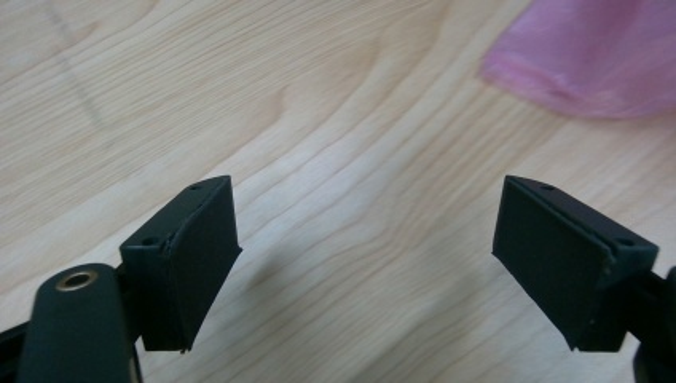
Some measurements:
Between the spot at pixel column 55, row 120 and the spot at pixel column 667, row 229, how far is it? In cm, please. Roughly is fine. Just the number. 24
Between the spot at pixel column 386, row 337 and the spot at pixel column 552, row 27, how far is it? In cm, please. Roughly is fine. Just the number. 16
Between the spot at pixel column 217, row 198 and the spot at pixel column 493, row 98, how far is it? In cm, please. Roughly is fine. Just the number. 12
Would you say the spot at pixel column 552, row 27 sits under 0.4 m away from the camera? yep
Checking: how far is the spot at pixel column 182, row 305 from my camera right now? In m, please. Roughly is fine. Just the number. 0.07
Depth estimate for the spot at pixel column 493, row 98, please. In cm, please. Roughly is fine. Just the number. 14
